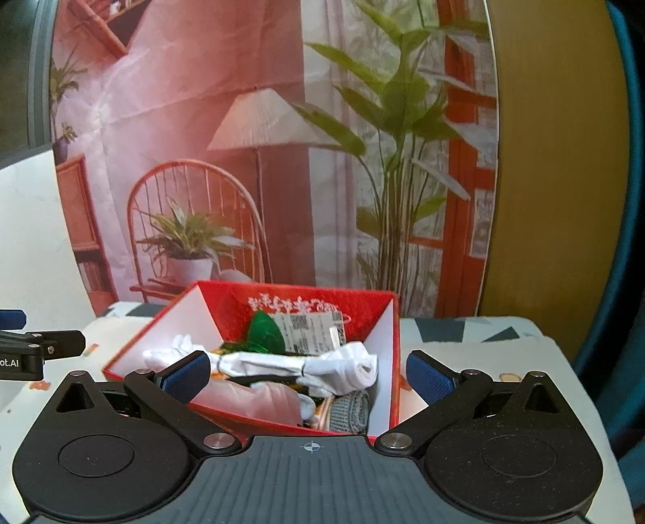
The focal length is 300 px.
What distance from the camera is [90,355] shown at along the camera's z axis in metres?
0.473

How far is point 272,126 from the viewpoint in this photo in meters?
0.547

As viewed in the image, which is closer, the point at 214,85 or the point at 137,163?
the point at 214,85

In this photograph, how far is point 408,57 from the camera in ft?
1.410

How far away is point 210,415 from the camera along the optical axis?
228 millimetres

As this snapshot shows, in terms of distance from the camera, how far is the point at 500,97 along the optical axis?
41.9 cm

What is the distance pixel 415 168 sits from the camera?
0.529 meters

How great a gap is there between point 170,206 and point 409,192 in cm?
54.8

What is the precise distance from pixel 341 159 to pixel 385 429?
1.627 feet

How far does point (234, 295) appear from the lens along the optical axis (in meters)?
0.444

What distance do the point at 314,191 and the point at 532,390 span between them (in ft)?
1.883

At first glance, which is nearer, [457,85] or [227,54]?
[457,85]

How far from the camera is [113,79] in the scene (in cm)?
52.7

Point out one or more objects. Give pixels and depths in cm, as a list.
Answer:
- pale pink translucent bag [262,397]: 22.6 cm

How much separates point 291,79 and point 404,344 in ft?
1.767

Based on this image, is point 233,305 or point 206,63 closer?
point 233,305

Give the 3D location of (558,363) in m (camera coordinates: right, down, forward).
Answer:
(0.420, 0.139, 0.363)

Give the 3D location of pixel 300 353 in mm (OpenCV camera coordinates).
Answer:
(-12, 110, 454)
